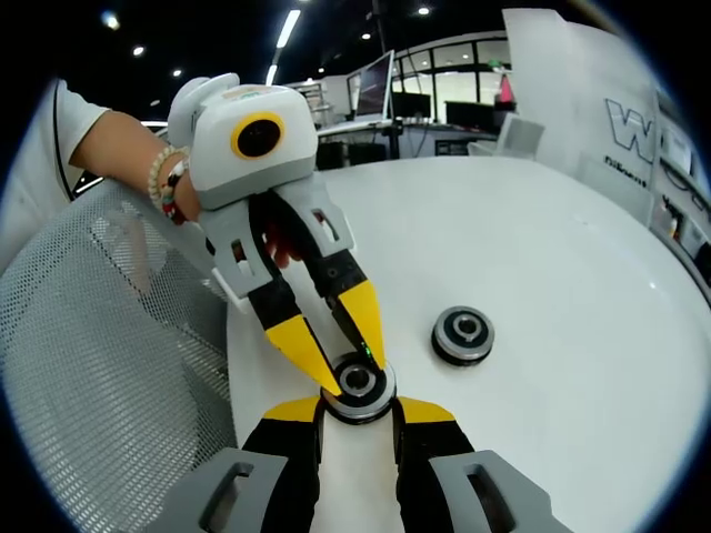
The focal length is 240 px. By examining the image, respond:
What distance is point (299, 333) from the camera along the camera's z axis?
10.8 cm

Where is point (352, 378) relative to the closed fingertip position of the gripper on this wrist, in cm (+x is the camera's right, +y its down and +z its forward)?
(-0.7, -1.1, -0.4)

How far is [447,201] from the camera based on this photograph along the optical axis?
0.340 meters

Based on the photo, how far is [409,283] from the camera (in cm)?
20.3

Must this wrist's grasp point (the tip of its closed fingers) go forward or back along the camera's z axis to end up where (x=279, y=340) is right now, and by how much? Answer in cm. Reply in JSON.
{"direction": "back", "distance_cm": 2.1}

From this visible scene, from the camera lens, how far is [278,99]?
83 mm

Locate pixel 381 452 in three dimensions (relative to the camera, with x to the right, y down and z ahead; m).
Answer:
(0.013, 0.091, 0.103)

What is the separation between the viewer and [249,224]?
119 mm

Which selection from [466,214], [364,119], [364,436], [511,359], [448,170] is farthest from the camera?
[364,119]

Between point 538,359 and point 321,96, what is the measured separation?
5.584 metres

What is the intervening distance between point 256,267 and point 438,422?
0.365 feet

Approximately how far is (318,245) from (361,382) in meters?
0.078

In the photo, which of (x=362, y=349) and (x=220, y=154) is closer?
(x=220, y=154)

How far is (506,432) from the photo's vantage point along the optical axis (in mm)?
98

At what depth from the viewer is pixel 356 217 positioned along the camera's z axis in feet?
1.027

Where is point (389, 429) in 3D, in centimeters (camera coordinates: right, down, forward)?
(1.7, 8.1, 11.3)

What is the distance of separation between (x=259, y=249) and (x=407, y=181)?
1.277 feet

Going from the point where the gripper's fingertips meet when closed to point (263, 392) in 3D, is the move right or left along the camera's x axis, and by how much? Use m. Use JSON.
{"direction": "left", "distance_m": 0.066}

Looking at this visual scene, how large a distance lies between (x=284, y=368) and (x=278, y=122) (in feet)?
0.490

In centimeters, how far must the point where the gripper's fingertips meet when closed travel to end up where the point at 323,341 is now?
5.3

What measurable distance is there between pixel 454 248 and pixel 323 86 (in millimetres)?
5501

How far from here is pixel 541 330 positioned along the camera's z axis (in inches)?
5.77

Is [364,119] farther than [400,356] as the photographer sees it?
Yes

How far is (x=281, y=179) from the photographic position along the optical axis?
125mm

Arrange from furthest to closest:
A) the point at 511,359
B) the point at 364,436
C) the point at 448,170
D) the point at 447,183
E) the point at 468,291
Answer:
1. the point at 448,170
2. the point at 447,183
3. the point at 468,291
4. the point at 511,359
5. the point at 364,436

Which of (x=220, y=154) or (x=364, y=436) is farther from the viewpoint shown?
(x=364, y=436)

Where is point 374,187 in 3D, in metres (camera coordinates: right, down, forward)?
(0.031, -0.180, 0.407)
